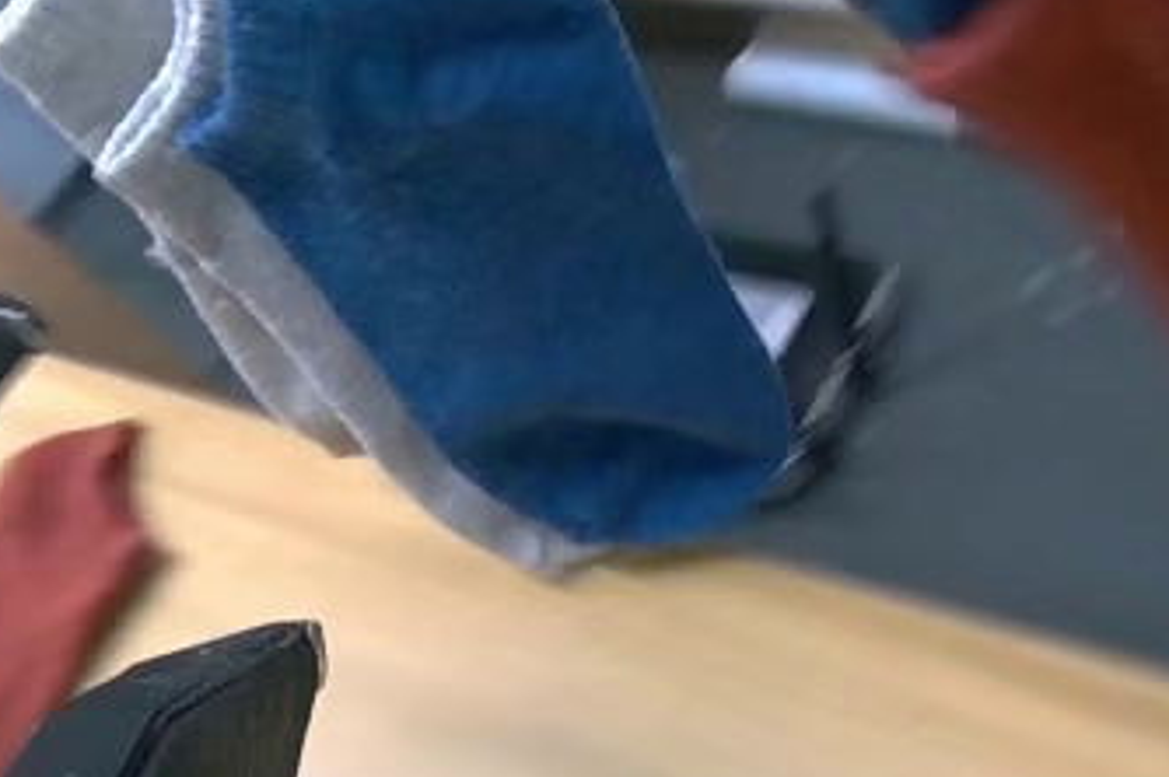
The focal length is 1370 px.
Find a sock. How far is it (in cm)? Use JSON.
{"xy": [432, 113], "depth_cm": 25.8}
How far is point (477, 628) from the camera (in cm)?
37.1
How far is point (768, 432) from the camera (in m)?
0.34
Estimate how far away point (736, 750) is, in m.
0.32
